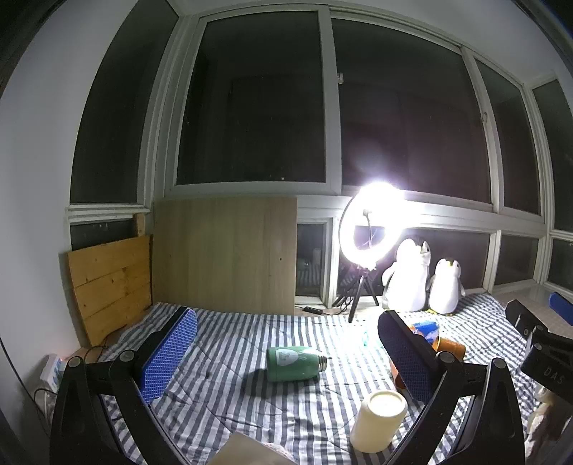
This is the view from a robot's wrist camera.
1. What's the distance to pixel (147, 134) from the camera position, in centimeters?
69.9 cm
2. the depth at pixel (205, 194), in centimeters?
77.6 cm
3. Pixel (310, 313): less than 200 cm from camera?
Yep
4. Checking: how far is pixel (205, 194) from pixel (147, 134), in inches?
15.5 in
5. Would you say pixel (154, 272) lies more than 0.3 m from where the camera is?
Yep
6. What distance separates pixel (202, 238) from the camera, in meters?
0.738 m
